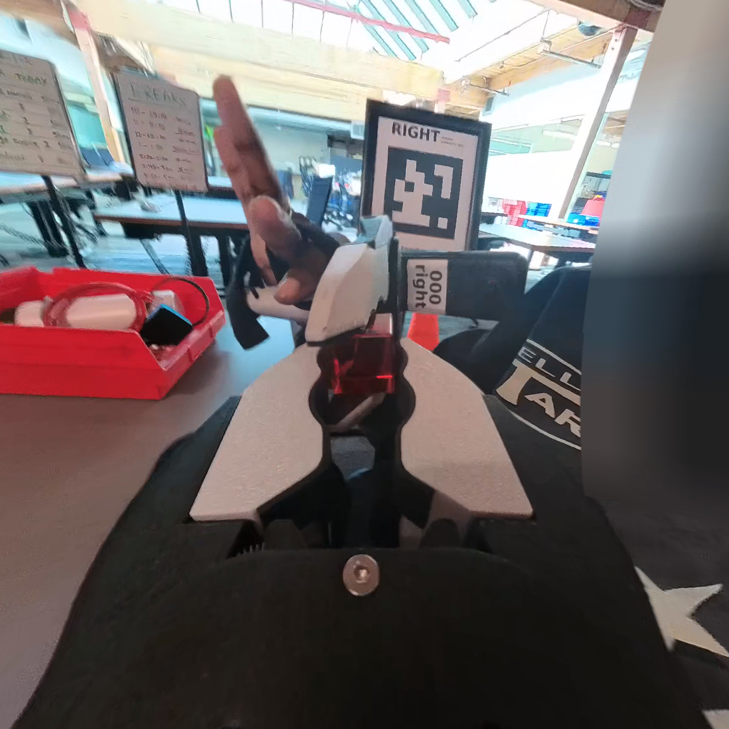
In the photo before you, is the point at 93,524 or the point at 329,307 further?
the point at 93,524

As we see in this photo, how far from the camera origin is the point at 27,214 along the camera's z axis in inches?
172.44

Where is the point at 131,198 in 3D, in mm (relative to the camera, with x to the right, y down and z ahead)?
(-3152, -2256, 4145)

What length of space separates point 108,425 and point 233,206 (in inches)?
86.89

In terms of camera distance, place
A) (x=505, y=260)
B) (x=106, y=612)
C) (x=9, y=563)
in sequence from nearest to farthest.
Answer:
1. (x=106, y=612)
2. (x=505, y=260)
3. (x=9, y=563)

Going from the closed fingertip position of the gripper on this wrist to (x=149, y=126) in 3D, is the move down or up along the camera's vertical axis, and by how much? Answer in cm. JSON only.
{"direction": "up", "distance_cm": 83.6}

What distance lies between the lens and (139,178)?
1.146 metres

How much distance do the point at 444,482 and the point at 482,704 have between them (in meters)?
0.034

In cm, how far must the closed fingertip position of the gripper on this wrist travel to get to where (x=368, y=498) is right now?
23.2

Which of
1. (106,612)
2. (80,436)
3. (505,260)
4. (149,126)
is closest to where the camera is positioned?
(106,612)

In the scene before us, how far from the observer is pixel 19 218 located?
4.089 m

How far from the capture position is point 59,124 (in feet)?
3.352

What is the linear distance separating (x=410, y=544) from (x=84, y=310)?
517mm

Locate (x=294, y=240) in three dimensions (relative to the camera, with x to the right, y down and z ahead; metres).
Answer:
(-0.037, -0.066, 0.162)

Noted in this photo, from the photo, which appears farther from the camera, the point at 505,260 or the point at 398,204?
the point at 398,204

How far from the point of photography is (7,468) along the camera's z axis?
29.1 centimetres

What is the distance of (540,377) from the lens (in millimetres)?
267

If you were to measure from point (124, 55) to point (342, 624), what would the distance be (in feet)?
25.078

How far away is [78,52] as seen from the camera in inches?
177.89

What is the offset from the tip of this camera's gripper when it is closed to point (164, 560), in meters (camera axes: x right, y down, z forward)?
(-0.035, 0.045, -0.089)

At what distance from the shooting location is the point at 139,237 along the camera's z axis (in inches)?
60.10

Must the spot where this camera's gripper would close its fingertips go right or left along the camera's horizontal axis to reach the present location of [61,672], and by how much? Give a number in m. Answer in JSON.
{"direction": "left", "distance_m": 0.042}

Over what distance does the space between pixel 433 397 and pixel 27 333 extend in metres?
0.447

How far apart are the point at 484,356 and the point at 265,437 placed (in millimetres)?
285

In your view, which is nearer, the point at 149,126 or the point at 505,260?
the point at 505,260

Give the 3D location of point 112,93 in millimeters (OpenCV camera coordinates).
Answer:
(-3913, -4196, 4744)

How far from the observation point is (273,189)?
189 millimetres
